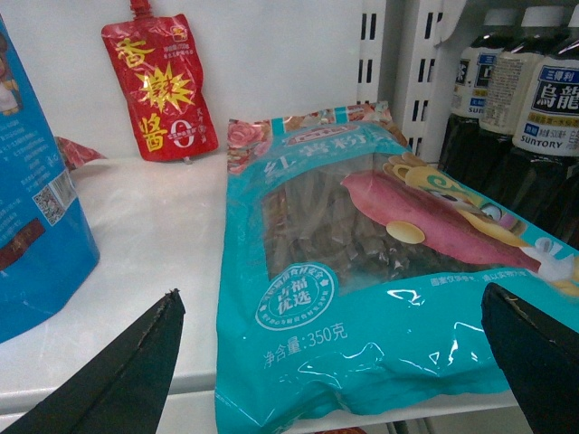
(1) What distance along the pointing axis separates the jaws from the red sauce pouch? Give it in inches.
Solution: 13.8
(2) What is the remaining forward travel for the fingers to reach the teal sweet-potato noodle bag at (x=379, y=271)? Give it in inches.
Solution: 2.7
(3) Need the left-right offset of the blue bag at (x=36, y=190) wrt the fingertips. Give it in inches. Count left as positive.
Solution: +6.3
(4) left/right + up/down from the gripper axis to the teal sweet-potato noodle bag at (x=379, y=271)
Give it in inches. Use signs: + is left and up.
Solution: (-1.2, -1.6)
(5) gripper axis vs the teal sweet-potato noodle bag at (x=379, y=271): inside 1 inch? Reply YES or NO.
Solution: NO
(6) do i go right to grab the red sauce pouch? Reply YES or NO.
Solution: NO
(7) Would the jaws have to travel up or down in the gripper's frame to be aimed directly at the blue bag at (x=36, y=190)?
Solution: down
